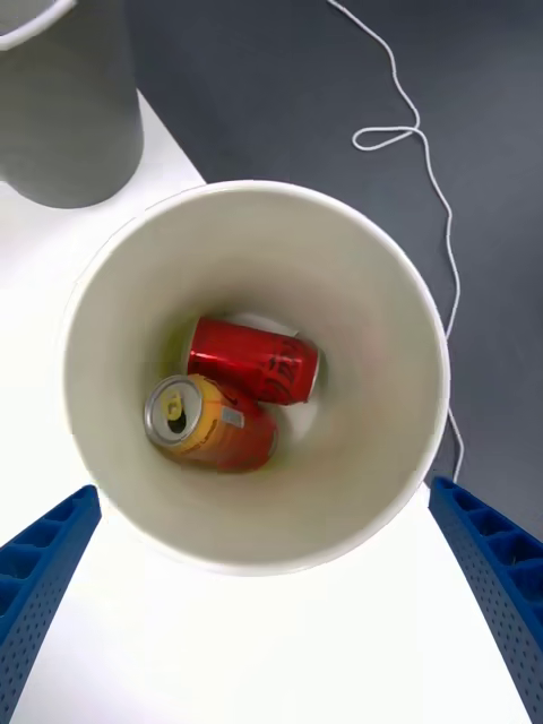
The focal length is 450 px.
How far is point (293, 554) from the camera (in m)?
0.228
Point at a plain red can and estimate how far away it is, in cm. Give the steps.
Pixel: (255, 360)
Edges: (190, 350), (315, 379)
Size in pixels = sqrt((315 - 190)**2 + (379 - 350)**2) = 128 px
Real size ~ 11.0 cm
Distance from the camera = focal length * real size / size in pixels = 450 * 11.0 / 128 = 38.7 cm
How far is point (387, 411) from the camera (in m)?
0.285
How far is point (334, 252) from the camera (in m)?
0.269
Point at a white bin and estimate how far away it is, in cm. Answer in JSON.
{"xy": [375, 273], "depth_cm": 25.5}
